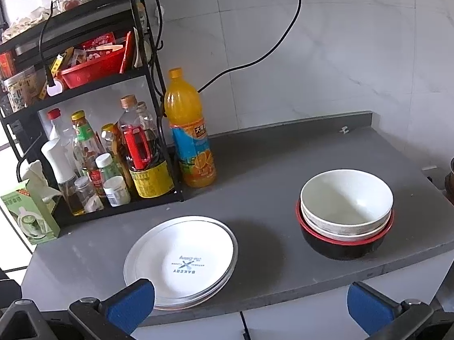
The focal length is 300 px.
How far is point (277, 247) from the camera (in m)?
0.554
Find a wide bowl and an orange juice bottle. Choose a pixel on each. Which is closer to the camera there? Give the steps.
Wide bowl: pixel (341, 201), depth ≈ 53.7 cm
Orange juice bottle: pixel (184, 110), depth ≈ 60.1 cm
Comparison: 53.7 < 60.1
Closer to the camera: wide bowl
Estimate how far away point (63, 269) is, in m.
0.568
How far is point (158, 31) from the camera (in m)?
0.621
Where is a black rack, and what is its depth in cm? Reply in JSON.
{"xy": [114, 11], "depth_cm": 56.2}
